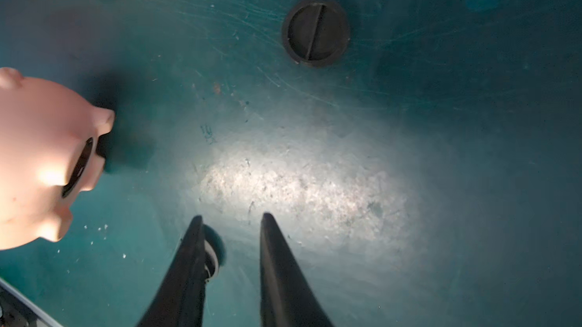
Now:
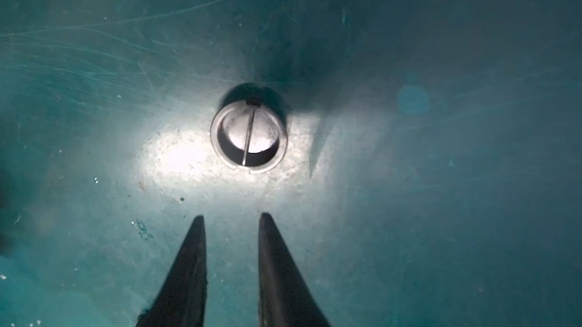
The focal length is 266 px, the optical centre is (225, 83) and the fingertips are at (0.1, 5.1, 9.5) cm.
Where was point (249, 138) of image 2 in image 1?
[315, 36]
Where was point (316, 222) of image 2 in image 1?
[374, 129]
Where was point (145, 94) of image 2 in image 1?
[232, 3]
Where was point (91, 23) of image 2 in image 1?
out of view
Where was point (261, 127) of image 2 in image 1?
[326, 26]
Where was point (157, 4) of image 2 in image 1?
out of view
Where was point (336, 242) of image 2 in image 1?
[393, 155]
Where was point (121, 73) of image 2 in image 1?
out of view
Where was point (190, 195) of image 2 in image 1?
[255, 99]
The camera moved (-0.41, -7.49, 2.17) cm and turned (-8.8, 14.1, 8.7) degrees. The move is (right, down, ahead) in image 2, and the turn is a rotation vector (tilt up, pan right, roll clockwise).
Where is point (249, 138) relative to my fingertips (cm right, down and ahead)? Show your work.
Same point in image 1: (315, 36)
Lens distortion: small
Without the rotation = (315, 36) rotated by (8.8, -14.1, -8.7) degrees = (238, -13)
Parallax in y = -13 - 138 = -151 px
Pixels from centre = -13 - 83 = -96 px
Depth = (focal length * move down - pixels from centre * move ahead) / parallax = (266 * (-7.49) - (-96) * 2.17) / (-151) = (-1992.34 - (-208.32)) / (-151) = -1784.02 / (-151) = 11.8 cm
Right of the camera = (x - centre x) * depth / focal length = (249 - 225) * 11.8 / 266 = 1.1 cm
Down from the camera = (y - centre y) * depth / focal length = (138 - 83) * 11.8 / 266 = 2.4 cm
Offset = (right, down, depth) - fingertips = (1.1, 2.4, 11.8) - (0.1, 5.1, 9.5) = (1.0, -2.7, 2.3) cm
Between the fingers? no
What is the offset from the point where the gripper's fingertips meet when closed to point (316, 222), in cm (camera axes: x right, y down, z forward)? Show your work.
Same point in image 1: (374, 129)
Lens distortion: small
Without the rotation = (374, 129) rotated by (8.8, -14.1, -8.7) degrees = (298, 69)
Parallax in y = 69 - 222 = -153 px
Pixels from centre = 69 - 83 = -14 px
Depth = (focal length * move down - pixels from centre * move ahead) / parallax = (266 * (-7.49) - (-14) * 2.17) / (-153) = (-1992.34 - (-30.38)) / (-153) = -1961.96 / (-153) = 12.8 cm
Right of the camera ≈ 4.4 cm
Down from the camera ≈ 6.3 cm
Offset = (right, down, depth) - fingertips = (4.4, 6.3, 12.8) - (0.1, 5.1, 9.5) = (4.3, 1.2, 3.3) cm
Between the fingers? no
